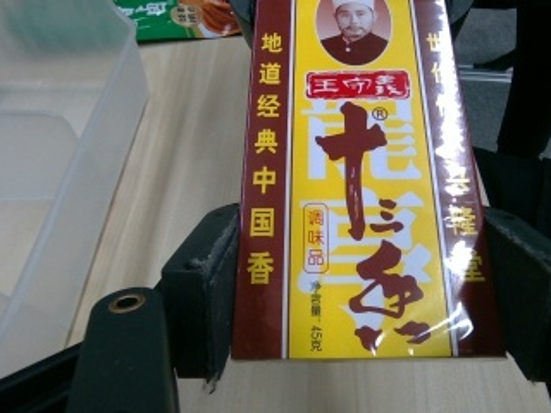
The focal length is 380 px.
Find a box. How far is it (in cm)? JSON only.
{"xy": [364, 276], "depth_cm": 8.0}
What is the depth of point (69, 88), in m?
0.268
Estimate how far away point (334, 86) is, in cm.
9.6
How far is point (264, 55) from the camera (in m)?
0.100
